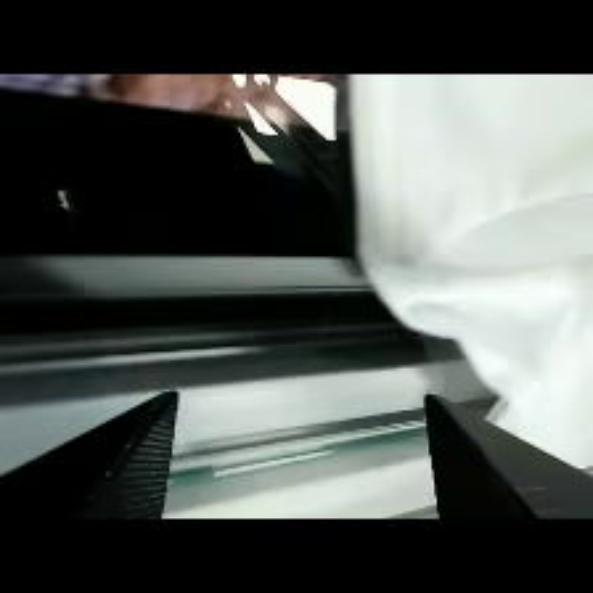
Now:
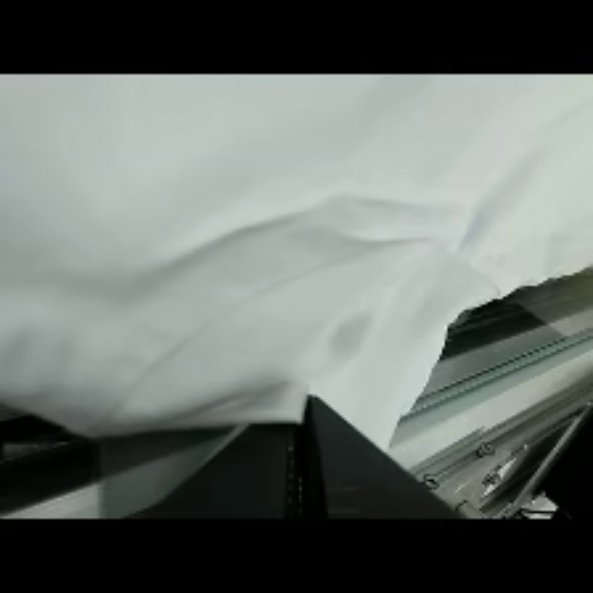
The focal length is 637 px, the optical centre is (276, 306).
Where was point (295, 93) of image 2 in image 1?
out of view
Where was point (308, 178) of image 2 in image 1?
out of view
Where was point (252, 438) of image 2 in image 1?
on the gripper
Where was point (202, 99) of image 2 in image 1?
out of view
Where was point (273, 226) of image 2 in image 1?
out of view
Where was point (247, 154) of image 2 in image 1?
out of view
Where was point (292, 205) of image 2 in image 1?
out of view
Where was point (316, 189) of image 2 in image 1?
out of view
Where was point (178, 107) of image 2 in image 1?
out of view
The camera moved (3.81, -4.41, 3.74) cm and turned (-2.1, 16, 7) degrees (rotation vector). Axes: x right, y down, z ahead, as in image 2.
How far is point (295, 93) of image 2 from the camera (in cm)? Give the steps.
Same point in image 1: out of view, so can't triangulate
Depth ~ 16.3 cm
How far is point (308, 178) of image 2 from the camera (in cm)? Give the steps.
Same point in image 1: out of view, so can't triangulate
Depth ~ 17.9 cm
